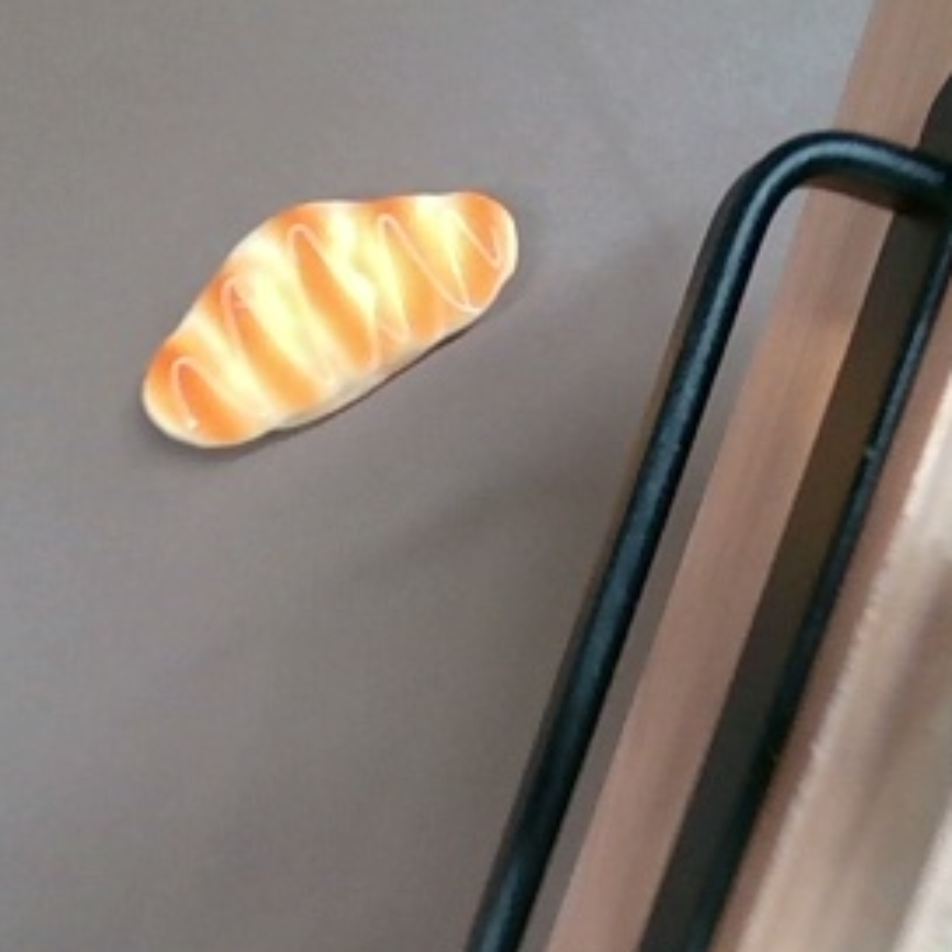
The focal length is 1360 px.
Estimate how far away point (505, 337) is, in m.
0.471
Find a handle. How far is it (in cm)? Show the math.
Location: (929, 187)
Edge pixels: (595, 574), (817, 651)
Size in pixels = sqrt((817 - 595)^2 + (651 - 574)^2) = 235 px
Actual size: about 3.2 cm
Depth = focal length * actual size / size in pixels = 1360 * 3.2 / 235 = 18.5 cm
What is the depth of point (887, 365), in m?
0.189
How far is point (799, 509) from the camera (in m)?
0.204
